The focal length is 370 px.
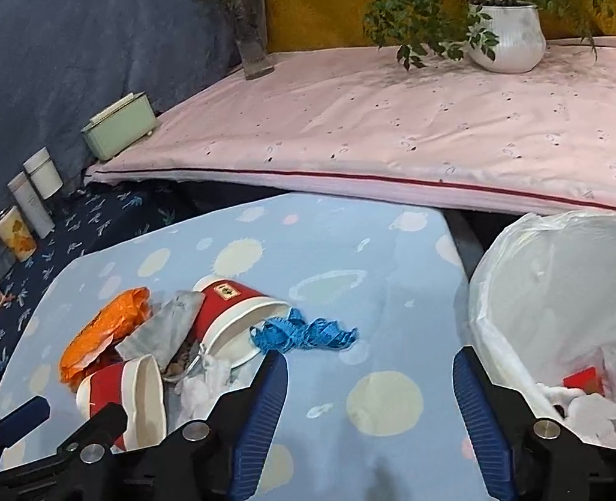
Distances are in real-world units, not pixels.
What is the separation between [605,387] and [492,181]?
0.32m

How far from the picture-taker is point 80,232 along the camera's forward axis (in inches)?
30.01

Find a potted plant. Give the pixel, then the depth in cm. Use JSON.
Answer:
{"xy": [505, 30], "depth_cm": 50.6}

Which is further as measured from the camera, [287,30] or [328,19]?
[287,30]

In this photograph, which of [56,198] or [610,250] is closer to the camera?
[610,250]

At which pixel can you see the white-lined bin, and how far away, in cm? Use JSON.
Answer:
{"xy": [607, 319], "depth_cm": 31.5}

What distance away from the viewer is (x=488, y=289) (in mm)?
245

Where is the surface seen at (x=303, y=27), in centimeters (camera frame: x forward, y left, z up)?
(106.2, 4.1, 72.3)

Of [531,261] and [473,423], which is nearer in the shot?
[473,423]

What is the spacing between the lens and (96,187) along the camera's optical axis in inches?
37.02

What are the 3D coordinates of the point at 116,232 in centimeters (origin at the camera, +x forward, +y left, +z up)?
(72.6, 41.7, 4.2)

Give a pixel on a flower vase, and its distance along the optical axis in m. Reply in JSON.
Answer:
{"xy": [248, 36], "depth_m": 1.016}

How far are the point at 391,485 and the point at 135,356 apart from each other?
9.41 inches

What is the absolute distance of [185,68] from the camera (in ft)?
3.56

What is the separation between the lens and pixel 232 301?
309 millimetres

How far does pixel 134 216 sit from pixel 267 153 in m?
0.42

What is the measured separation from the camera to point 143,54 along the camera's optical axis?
3.123ft

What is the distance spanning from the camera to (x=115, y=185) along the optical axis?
35.78 inches

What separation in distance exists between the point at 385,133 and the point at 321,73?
0.50m

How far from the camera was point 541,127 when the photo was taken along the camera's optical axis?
15.29 inches

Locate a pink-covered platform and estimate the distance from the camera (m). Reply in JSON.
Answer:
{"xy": [427, 133], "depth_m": 0.445}

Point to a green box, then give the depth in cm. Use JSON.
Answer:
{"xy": [119, 133], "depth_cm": 84.3}
